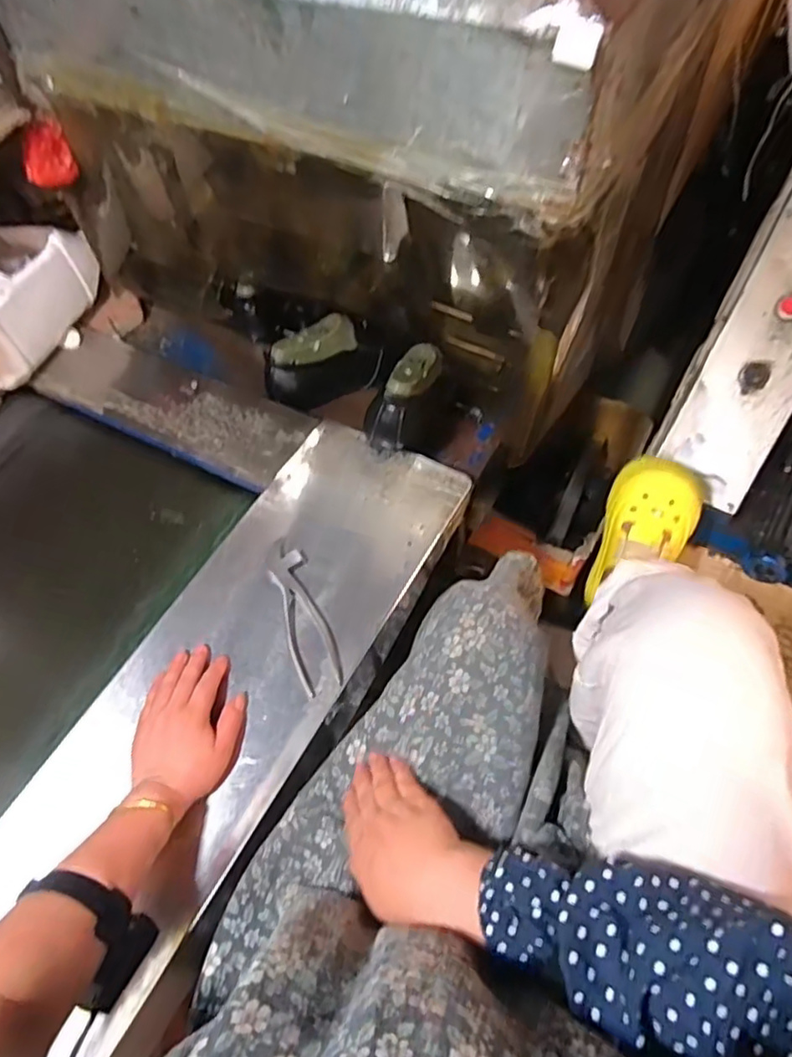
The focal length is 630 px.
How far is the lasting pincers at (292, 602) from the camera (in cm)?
70.2
